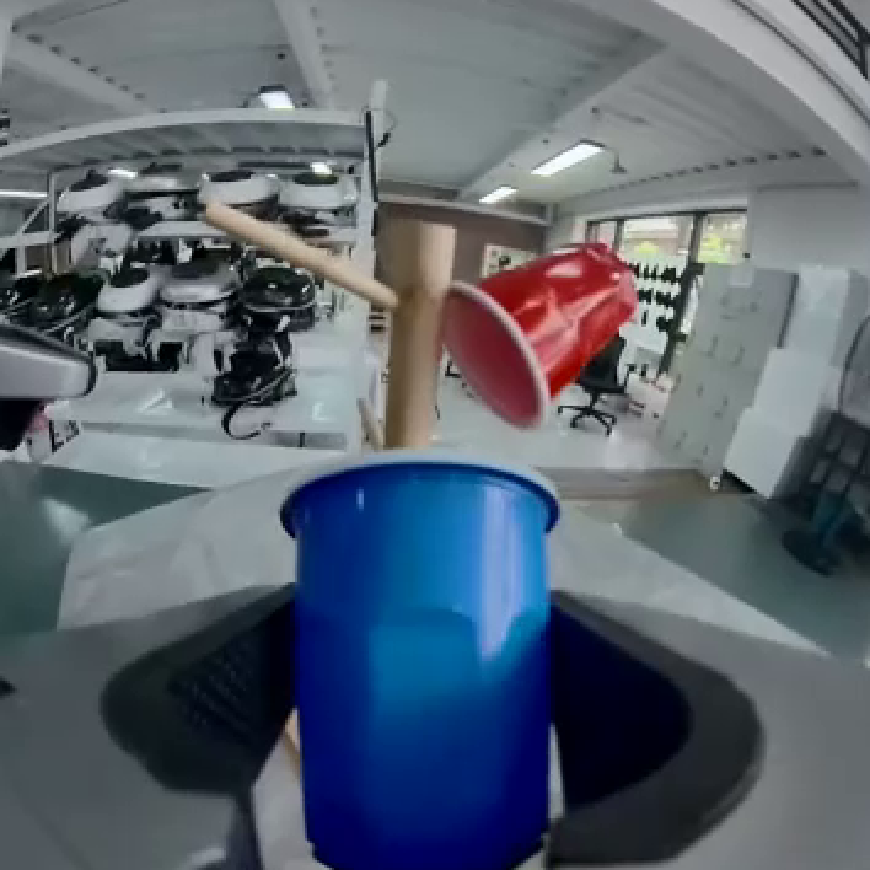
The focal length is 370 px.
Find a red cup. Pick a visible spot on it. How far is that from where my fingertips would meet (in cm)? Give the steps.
Where the fingertips would meet: at (407, 582), depth ≈ 10.7 cm
Red cup: at (539, 330), depth ≈ 12.9 cm
Ahead = object depth − fingertip depth = 12.9 − 10.7 = 2.2 cm
Right of the fingertips ≈ 4.6 cm
Down from the fingertips ≈ -8.1 cm
Total distance = √(ahead² + right² + down²) = √(2.2² + 4.6² + (-8.1)²) = 9.6 cm
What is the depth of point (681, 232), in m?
3.746
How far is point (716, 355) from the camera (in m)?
2.662
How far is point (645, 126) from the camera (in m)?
2.486
